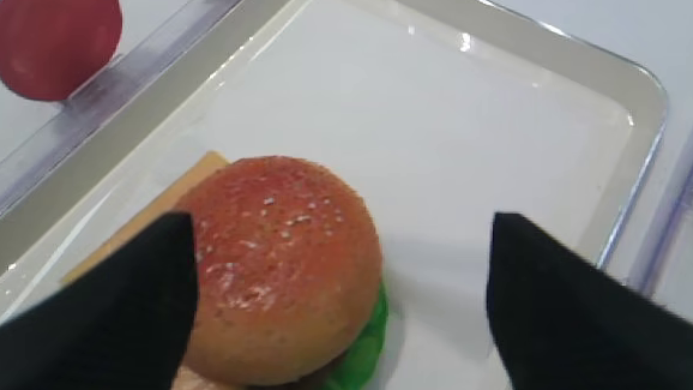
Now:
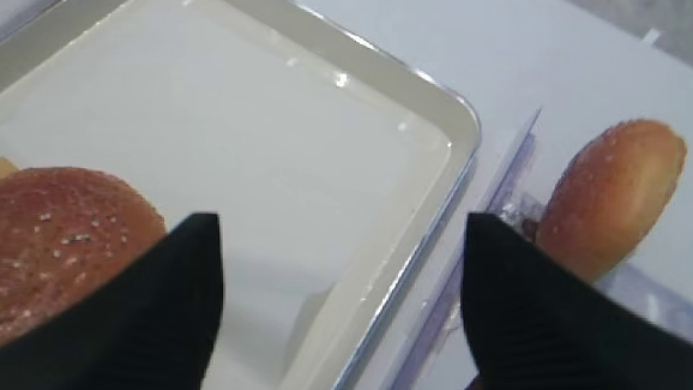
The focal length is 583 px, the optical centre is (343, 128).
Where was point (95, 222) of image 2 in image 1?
[311, 204]
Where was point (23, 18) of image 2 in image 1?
[204, 26]
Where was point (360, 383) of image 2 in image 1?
hidden
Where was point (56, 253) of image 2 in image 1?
[284, 234]
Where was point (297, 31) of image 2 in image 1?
[455, 14]
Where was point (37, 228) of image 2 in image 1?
[264, 212]
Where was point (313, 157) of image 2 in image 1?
[485, 139]
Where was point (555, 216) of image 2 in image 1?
out of view
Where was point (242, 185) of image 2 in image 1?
[418, 169]
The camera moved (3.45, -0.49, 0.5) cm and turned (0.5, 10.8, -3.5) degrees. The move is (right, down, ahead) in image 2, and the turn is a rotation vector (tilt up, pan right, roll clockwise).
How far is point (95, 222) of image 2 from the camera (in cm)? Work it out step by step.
Same point in image 1: (311, 204)
Lens distortion: small
Corrected for the turn = (311, 204) rotated by (-0.5, -10.8, 3.5) degrees = (193, 206)
Parallax in x = 193 - 95 = 98 px
Pixels from centre = 193 - 343 = -150 px
Depth = (focal length * move right - pixels from centre * move ahead) / parallax = (583 * 3.45 - (-150) * 0.5) / 98 = (2011.35 - (-75)) / 98 = 2086.35 / 98 = 21.3 cm
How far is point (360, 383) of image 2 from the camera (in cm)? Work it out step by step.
Same point in image 1: hidden, so can't triangulate
Depth by eye ~ 27.8 cm
